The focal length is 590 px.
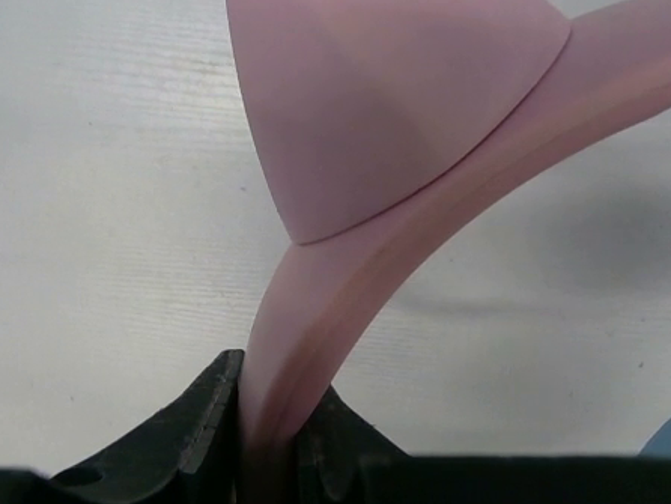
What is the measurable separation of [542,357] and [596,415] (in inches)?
1.87

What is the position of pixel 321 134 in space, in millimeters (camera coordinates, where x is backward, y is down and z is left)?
(-99, -19, 3)

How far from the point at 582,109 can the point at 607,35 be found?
0.013 metres

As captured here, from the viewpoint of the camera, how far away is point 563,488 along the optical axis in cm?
3.3

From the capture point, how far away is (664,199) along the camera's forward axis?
12.09 inches

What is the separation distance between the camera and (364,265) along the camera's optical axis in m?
0.092

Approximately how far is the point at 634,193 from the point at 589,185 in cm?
2.3

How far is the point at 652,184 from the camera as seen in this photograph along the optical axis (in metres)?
0.305

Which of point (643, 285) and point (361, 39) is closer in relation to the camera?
point (361, 39)

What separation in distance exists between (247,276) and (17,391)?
6.08 inches

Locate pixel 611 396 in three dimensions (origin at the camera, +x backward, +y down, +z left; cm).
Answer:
(-32.7, 7.9, -15.1)

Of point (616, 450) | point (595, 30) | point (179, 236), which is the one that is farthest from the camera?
point (616, 450)

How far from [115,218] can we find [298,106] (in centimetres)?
23.4

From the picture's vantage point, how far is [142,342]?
318 mm

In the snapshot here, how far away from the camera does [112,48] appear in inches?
11.43

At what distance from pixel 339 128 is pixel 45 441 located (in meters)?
0.319

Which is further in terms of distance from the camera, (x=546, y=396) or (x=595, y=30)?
(x=546, y=396)

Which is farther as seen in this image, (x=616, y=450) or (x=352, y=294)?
(x=616, y=450)

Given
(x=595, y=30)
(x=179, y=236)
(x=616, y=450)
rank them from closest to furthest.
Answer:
(x=595, y=30) → (x=179, y=236) → (x=616, y=450)

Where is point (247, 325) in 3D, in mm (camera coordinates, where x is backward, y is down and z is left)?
(-317, 40, 48)

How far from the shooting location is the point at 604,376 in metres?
0.324

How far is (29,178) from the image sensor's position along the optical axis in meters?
0.301

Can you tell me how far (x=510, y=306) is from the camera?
317mm
